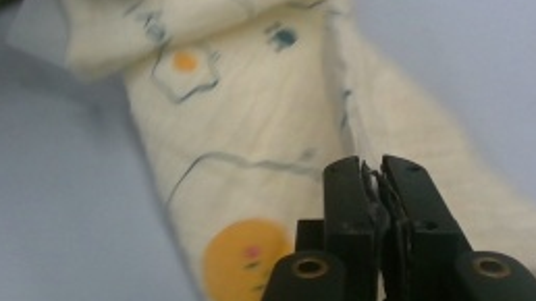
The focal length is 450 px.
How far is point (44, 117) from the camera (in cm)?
21.7
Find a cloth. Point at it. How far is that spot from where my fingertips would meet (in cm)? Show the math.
Where the fingertips would meet: at (367, 194), depth ≈ 11.2 cm
Cloth: at (266, 92), depth ≈ 20.1 cm
Ahead = object depth - fingertip depth = 20.1 - 11.2 = 8.9 cm
Right of the fingertips ≈ -3.7 cm
Down from the fingertips ≈ -4.0 cm
Distance = √(ahead² + right² + down²) = √(8.9² + (-3.7)² + (-4.0)²) = 10.4 cm
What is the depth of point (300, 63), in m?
0.21
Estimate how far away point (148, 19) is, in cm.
19.1
